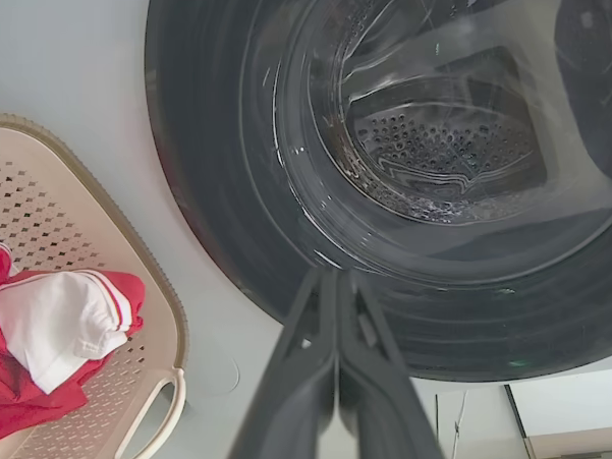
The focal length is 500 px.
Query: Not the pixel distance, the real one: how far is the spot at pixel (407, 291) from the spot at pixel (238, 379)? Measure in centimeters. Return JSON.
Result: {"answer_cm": 24.0}
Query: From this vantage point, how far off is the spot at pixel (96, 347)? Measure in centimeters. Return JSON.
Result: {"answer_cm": 38.8}
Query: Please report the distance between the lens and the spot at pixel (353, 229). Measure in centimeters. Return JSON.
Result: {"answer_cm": 44.2}
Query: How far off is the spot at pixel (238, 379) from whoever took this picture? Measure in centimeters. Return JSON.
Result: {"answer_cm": 57.3}
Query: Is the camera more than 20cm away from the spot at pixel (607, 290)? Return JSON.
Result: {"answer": true}
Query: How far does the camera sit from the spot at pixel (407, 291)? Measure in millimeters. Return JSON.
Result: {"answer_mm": 435}
